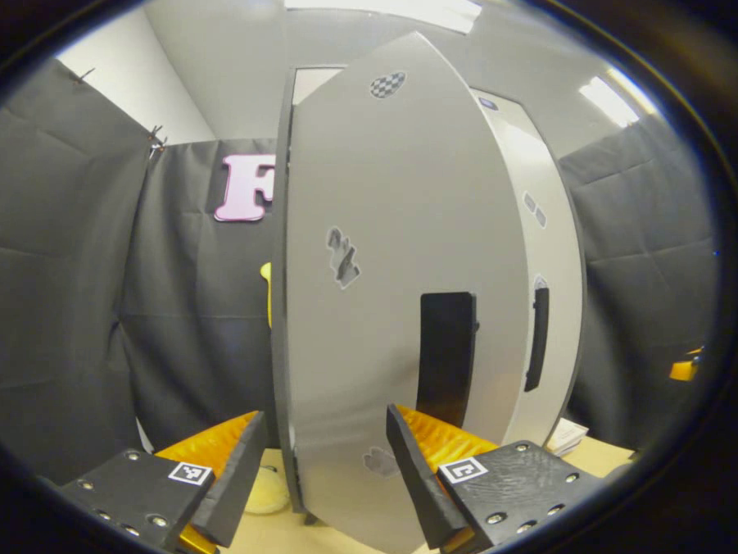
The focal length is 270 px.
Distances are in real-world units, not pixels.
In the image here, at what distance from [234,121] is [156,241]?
7.332ft

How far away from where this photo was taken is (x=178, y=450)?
2.57 inches

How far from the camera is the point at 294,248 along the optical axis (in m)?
0.287

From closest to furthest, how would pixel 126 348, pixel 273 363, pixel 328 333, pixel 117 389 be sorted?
pixel 328 333, pixel 273 363, pixel 117 389, pixel 126 348

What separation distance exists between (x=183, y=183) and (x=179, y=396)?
0.864 meters

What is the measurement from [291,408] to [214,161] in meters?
1.016

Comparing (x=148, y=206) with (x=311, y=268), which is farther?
(x=148, y=206)

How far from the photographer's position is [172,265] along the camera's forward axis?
0.668 metres

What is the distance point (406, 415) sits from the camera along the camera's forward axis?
0.420 feet

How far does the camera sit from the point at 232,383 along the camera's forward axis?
0.676m

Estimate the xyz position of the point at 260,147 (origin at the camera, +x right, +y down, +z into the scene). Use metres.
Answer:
(-0.425, -0.615, 0.894)

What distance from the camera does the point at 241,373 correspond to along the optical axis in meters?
0.691

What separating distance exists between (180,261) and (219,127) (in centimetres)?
239.4

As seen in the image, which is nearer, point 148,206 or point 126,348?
point 126,348

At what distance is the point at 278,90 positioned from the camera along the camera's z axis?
166.2 centimetres

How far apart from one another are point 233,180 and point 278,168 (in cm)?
67.1

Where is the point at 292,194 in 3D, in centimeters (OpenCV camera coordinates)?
(-9.1, -11.6, 29.7)

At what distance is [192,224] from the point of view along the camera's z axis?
0.725 meters

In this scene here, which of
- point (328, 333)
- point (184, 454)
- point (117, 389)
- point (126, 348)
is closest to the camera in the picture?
point (184, 454)

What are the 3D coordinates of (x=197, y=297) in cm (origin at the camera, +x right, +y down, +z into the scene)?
(-52.6, 7.4, 68.4)

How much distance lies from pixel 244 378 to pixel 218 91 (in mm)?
2512

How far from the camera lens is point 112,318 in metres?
0.501

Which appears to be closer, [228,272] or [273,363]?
[273,363]
